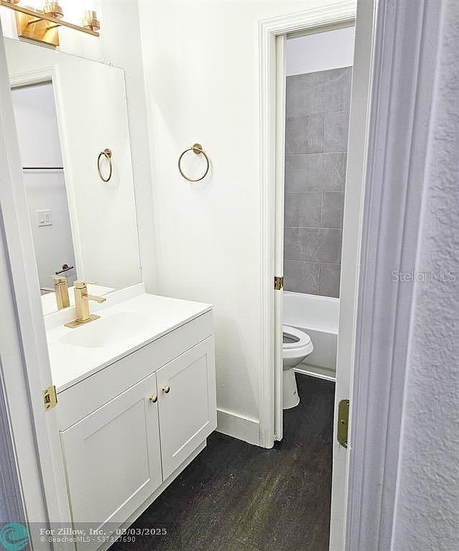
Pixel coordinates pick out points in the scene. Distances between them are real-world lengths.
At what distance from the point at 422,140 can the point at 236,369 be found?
192cm

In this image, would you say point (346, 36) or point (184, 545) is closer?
point (184, 545)

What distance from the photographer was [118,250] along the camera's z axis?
212 centimetres

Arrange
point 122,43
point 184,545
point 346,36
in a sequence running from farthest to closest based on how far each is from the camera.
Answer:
point 346,36 > point 122,43 > point 184,545

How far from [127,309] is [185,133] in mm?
902

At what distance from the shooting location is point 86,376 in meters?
1.37

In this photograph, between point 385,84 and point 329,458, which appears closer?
point 385,84

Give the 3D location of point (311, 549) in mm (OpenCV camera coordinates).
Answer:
(315, 1055, 1627)

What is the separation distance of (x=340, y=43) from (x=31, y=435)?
3.05m

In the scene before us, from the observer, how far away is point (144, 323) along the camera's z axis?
182 centimetres

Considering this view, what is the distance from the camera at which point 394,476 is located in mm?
512

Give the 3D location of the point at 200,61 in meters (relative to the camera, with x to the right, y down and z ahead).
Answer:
(-0.13, -0.99, 1.95)

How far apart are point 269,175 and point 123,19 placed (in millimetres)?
1005

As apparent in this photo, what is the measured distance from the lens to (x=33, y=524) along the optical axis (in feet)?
3.11

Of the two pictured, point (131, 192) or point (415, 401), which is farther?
point (131, 192)

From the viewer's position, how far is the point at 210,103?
1.98 m

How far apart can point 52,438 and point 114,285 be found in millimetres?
1121

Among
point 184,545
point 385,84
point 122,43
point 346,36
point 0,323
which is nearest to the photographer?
point 385,84

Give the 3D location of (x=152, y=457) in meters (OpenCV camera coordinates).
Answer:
(-0.31, 0.74, 1.71)

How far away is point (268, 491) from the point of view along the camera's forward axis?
1928 mm

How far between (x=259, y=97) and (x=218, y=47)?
31 cm

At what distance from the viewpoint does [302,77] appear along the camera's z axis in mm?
3104

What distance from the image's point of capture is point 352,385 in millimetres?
531
